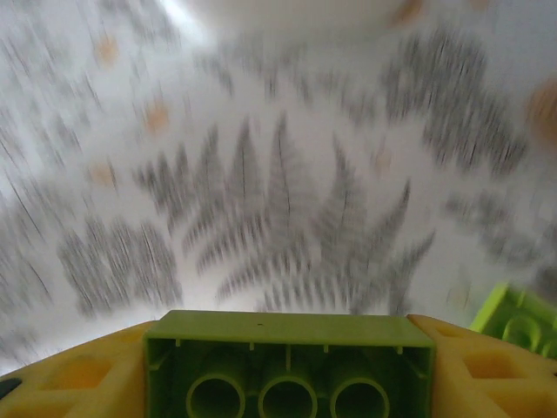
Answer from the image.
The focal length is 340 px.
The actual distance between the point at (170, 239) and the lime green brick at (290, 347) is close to 12.0 centimetres.
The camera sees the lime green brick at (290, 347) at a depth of 7.5 centimetres.
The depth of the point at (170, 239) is 17.8 centimetres.
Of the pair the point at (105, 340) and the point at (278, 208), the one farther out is the point at (278, 208).
